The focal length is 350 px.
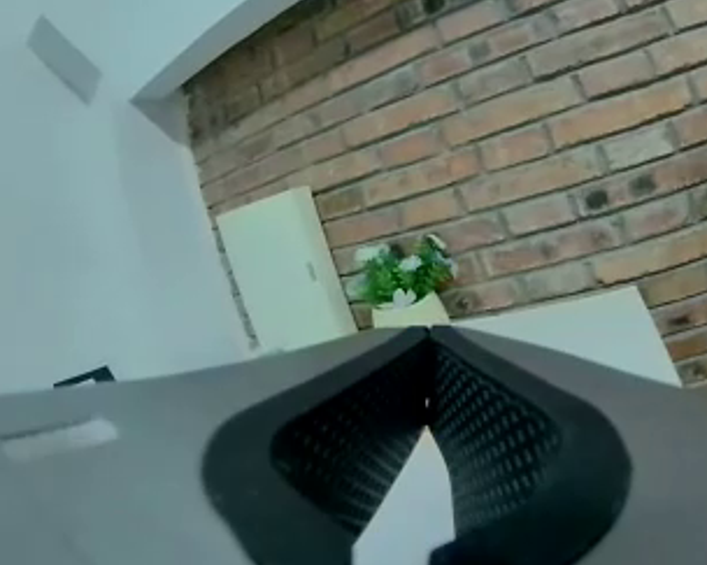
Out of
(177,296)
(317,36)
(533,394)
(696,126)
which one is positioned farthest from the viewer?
(177,296)

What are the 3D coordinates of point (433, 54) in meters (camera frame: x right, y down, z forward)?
(0.127, -0.380, 0.497)

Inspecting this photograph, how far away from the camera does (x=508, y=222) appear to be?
53.9 cm

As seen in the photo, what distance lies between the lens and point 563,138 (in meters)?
0.442

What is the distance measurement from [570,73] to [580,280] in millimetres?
340

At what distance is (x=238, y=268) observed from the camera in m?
0.814

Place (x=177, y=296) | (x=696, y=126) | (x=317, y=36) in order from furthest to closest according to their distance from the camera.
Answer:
(x=177, y=296), (x=317, y=36), (x=696, y=126)

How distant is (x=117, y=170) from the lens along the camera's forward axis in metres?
0.768

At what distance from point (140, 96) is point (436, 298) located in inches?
33.06

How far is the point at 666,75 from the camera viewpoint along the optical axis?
0.323 m

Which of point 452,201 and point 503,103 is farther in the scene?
point 452,201

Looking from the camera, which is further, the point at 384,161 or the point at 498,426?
the point at 384,161

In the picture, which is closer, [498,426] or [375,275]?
[498,426]

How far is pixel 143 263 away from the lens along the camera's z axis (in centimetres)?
81.3

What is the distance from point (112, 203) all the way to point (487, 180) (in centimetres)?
81.4

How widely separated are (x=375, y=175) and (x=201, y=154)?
1.745 ft

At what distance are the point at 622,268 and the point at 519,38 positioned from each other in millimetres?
415

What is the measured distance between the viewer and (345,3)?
539mm

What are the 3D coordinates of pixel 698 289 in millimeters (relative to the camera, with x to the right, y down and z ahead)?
(533, 60, 416)

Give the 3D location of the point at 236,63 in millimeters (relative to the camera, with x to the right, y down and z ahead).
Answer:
(-307, -495, 731)

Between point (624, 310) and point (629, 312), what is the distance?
1.2 centimetres

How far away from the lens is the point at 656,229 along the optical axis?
0.419 metres

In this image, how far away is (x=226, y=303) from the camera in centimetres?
96.8
